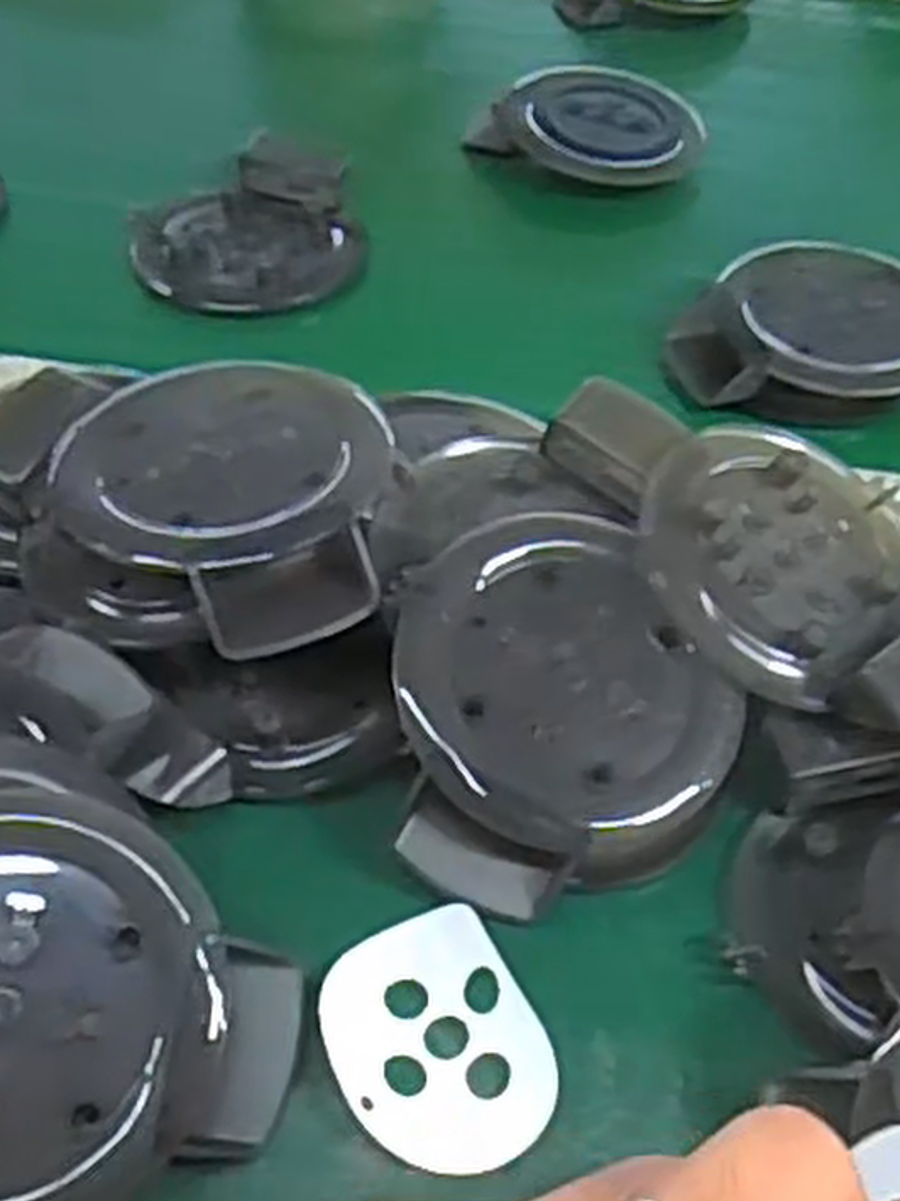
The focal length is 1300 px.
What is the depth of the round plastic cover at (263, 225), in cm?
51.8
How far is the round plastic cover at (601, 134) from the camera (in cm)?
58.1
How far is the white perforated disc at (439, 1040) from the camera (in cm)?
29.8
